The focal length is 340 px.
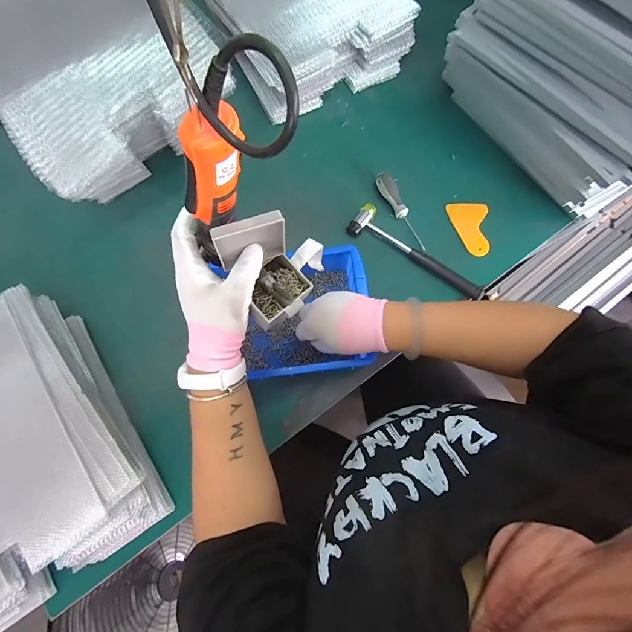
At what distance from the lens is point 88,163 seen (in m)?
0.437

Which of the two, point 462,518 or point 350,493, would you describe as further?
point 350,493

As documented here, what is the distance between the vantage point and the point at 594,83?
0.417 m

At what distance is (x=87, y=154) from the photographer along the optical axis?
0.435 meters

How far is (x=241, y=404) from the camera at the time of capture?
1.157 ft

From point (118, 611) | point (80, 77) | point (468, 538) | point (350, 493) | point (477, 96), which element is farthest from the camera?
point (118, 611)

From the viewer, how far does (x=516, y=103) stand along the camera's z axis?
0.503m

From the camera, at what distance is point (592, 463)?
228 mm

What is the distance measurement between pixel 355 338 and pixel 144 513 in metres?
0.349

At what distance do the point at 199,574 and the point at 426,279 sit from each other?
487 mm

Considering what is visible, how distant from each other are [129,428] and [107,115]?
16.54 inches

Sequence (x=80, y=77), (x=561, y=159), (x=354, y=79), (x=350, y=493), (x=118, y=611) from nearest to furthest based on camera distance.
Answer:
(x=350, y=493)
(x=80, y=77)
(x=561, y=159)
(x=354, y=79)
(x=118, y=611)

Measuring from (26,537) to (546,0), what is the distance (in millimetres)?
890

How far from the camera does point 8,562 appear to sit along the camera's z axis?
395mm

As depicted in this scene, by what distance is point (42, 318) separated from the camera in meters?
0.475

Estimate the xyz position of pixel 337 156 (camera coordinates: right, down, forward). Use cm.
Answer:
(4.2, -30.9, 65.3)

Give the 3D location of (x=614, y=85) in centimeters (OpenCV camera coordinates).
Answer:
(35.7, -27.6, 40.3)

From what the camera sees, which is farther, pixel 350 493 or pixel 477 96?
pixel 477 96

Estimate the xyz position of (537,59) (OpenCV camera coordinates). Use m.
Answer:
(0.296, -0.343, 0.451)

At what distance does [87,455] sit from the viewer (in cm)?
41.0

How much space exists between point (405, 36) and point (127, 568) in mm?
1262

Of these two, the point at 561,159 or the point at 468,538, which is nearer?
the point at 468,538

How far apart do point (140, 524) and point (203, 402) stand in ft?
0.768
